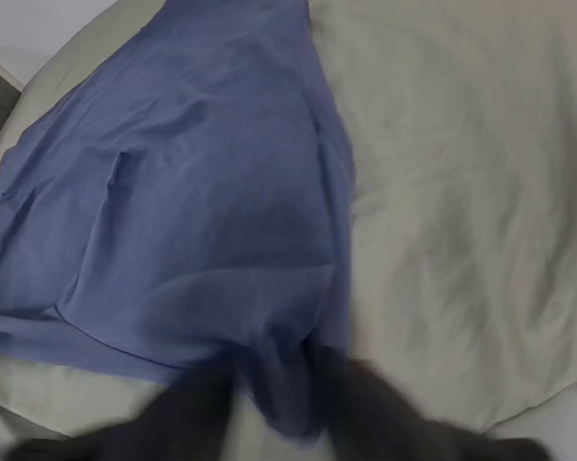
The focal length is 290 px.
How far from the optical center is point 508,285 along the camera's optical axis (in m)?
0.128

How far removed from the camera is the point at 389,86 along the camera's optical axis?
192mm

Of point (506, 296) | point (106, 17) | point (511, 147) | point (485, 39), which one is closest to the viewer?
point (506, 296)

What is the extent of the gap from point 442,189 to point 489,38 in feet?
0.610

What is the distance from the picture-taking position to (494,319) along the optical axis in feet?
0.408

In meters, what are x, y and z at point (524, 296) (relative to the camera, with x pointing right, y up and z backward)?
(0.132, -0.036, -0.122)

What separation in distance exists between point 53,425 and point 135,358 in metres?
0.174

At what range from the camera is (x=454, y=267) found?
140 millimetres

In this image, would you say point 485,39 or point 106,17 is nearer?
point 485,39

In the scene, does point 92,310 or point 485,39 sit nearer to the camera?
point 92,310

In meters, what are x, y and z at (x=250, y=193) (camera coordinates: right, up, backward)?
(-0.021, 0.021, -0.159)

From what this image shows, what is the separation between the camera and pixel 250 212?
15.5 cm

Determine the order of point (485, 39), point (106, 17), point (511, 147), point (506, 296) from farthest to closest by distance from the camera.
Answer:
point (106, 17) → point (485, 39) → point (511, 147) → point (506, 296)

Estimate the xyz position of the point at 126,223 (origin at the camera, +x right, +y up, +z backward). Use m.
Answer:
(-0.115, 0.005, -0.182)

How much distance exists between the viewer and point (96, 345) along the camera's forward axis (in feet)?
0.520

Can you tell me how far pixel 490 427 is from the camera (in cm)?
10.5

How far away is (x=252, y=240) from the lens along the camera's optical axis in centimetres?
14.9

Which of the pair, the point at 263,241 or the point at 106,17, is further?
the point at 106,17

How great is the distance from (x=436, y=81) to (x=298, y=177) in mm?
142

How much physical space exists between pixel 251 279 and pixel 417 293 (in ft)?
0.287

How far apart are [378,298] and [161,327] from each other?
0.391 feet

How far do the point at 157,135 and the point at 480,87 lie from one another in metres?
0.257

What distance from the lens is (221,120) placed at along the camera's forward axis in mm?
191
